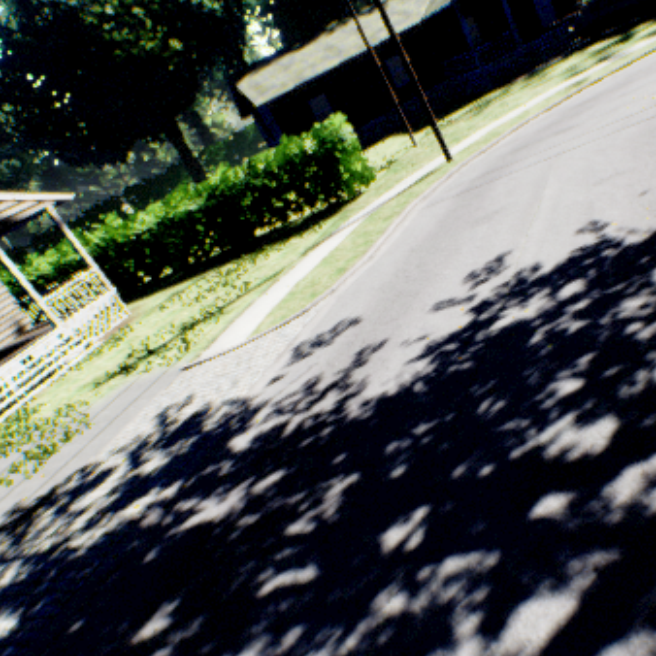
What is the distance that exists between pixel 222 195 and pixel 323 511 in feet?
65.5

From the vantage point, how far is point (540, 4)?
36052mm

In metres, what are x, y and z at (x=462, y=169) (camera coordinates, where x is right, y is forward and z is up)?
(4.11, 18.23, 4.72)

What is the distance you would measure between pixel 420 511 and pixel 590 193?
25.5 feet

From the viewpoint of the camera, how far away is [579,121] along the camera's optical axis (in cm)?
1616

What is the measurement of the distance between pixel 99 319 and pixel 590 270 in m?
19.4

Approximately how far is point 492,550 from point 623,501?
115cm

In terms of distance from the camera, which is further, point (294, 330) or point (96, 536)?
point (294, 330)

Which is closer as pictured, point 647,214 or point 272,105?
point 647,214

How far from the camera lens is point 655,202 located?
360 inches

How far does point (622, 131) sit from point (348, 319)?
307 inches

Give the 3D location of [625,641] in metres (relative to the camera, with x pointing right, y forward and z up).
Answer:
(1.91, 3.67, -2.02)

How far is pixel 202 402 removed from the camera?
11.8 meters

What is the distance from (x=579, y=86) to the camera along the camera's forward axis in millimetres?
19996

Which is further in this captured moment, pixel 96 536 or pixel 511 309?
pixel 96 536

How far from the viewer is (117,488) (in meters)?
10.3

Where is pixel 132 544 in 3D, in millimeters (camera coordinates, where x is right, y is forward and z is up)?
(-2409, 8515, -2791)

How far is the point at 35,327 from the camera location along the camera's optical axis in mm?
27025

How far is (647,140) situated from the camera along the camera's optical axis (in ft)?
39.0

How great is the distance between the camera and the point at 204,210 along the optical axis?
25728mm

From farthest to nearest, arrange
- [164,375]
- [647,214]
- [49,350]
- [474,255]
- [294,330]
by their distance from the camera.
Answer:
[49,350]
[164,375]
[294,330]
[474,255]
[647,214]

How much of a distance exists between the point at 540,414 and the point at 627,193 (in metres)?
5.89

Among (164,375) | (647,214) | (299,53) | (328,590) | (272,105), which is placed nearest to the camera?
(328,590)
